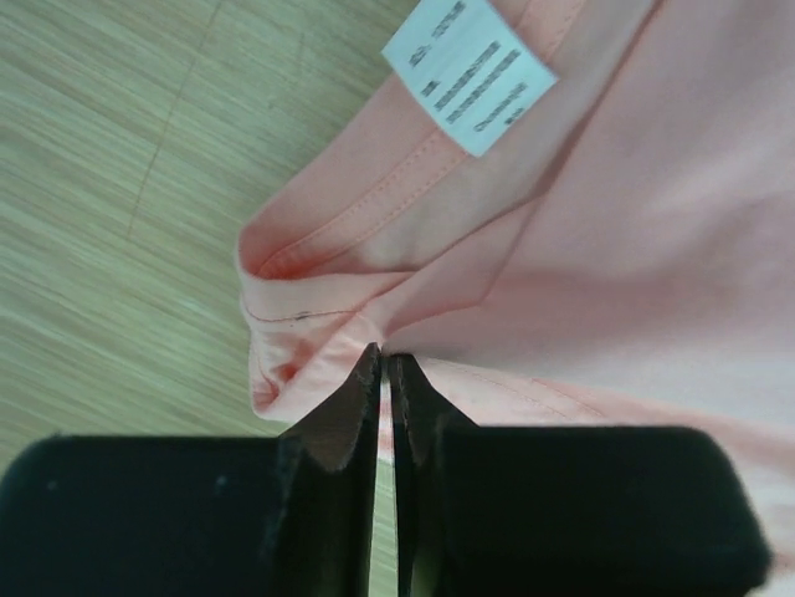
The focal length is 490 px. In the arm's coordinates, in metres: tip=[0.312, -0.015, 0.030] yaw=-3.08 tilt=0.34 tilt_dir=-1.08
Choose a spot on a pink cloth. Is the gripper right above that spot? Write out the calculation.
Pink cloth: at (594, 273)
Spot straight below the gripper: (391, 345)
Gap right in the picture: about 0.058 m
Gap up in the picture: about 0.027 m
Picture right, in the arm's axes = (cos(yaw), sin(yaw)) = (cos(-3.08), sin(-3.08)) = (-0.998, -0.062)
Picture up, in the arm's axes = (-sin(yaw), cos(yaw)) = (0.062, -0.998)
Move = gap right * picture right + gap up * picture up = 0.058 * (-0.998, -0.062) + 0.027 * (0.062, -0.998) = (-0.056, -0.031) m
Goal = tip + move = (0.312, -0.015) + (-0.056, -0.031) = (0.256, -0.046) m
Distance to move = sqrt((-0.056)^2 + (-0.031)^2) = 0.064 m
Lined up (within 0.02 m)? 0.064 >= 0.02, so no
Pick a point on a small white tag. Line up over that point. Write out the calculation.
Small white tag: at (460, 59)
Spot straight below the gripper: (391, 345)
Gap right in the picture: about 0.015 m
Gap up in the picture: about 0.083 m
Picture right, in the arm's axes = (cos(yaw), sin(yaw)) = (cos(-3.08), sin(-3.08)) = (-0.998, -0.062)
Picture up, in the arm's axes = (-sin(yaw), cos(yaw)) = (0.062, -0.998)
Move = gap right * picture right + gap up * picture up = 0.015 * (-0.998, -0.062) + 0.083 * (0.062, -0.998) = (-0.010, -0.084) m
Goal = tip + move = (0.312, -0.015) + (-0.010, -0.084) = (0.302, -0.099) m
Distance to move = sqrt((-0.010)^2 + (-0.084)^2) = 0.085 m
Lined up before moving (within 0.02 m)? 0.085 >= 0.02, so no
